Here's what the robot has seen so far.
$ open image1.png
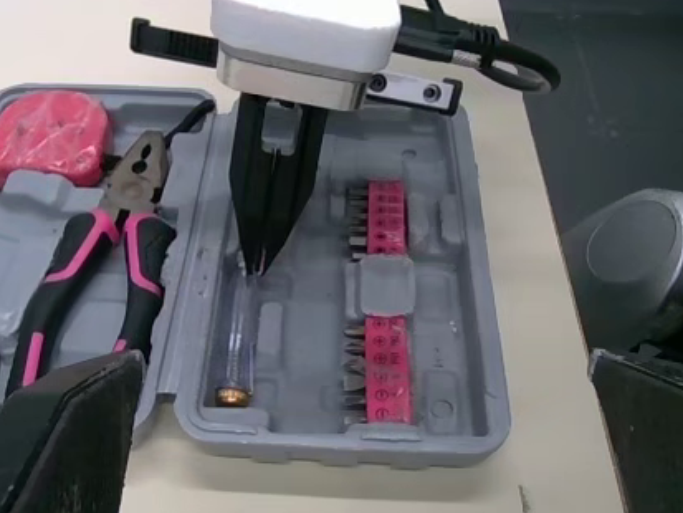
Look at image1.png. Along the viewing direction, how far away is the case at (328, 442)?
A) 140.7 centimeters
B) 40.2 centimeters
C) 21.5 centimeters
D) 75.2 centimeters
C
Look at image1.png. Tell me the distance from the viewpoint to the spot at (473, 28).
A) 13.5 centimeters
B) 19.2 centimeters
B
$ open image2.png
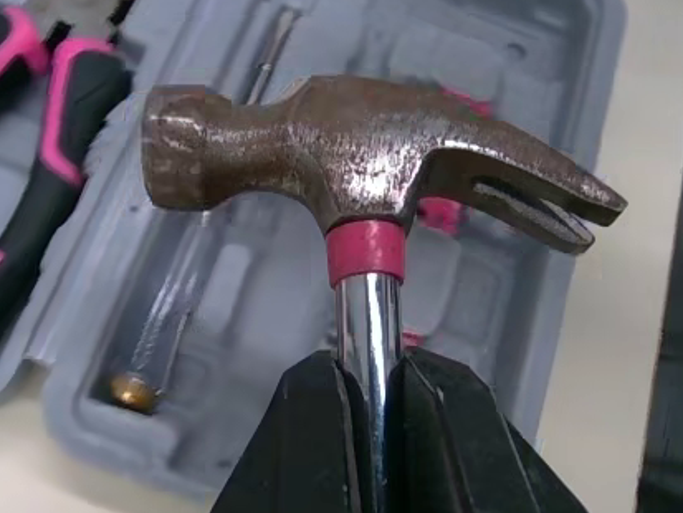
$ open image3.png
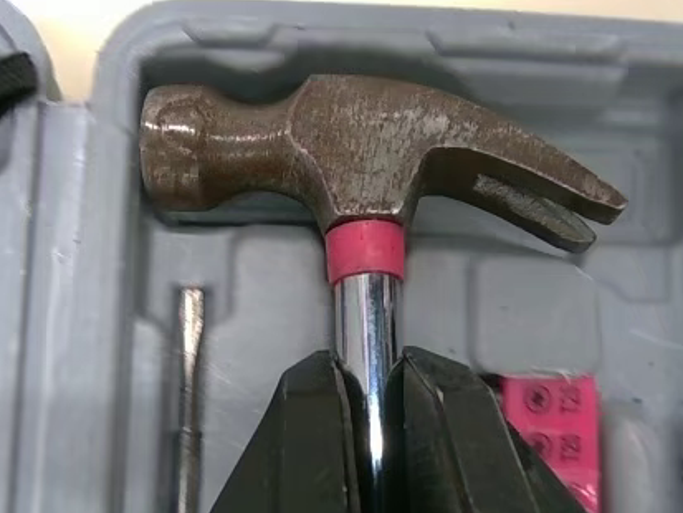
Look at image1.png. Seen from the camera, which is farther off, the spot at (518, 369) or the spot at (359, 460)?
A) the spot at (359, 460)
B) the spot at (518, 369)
B
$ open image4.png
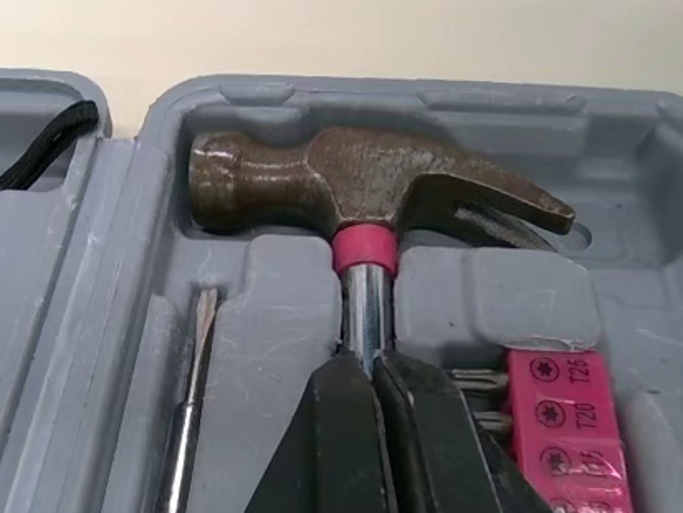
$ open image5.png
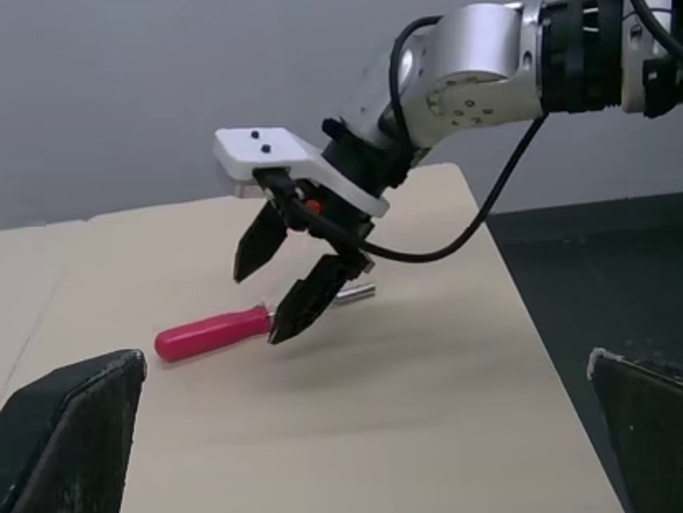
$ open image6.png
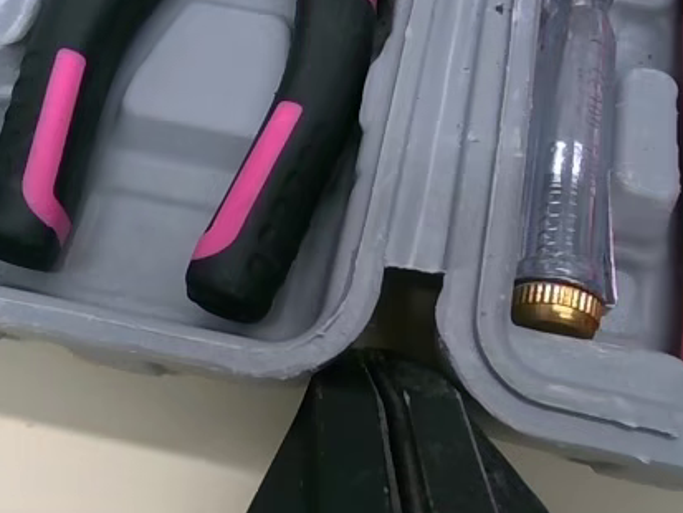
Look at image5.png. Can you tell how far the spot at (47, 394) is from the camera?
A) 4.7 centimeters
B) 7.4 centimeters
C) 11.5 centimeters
B
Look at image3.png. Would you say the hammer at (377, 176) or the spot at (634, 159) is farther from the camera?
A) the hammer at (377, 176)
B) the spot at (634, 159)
B
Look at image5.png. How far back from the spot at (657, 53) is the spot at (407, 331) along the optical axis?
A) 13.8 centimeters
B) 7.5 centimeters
A
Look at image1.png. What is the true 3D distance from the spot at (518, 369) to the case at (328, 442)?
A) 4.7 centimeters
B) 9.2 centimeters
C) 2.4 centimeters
B
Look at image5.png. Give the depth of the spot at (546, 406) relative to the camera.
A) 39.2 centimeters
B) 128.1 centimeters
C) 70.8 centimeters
A
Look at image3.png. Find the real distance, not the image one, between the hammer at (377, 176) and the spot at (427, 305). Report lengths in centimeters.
2.3 centimeters.
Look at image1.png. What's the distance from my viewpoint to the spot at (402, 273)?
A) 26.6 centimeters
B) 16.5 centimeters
A
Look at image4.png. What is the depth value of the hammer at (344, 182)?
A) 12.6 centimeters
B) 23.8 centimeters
A
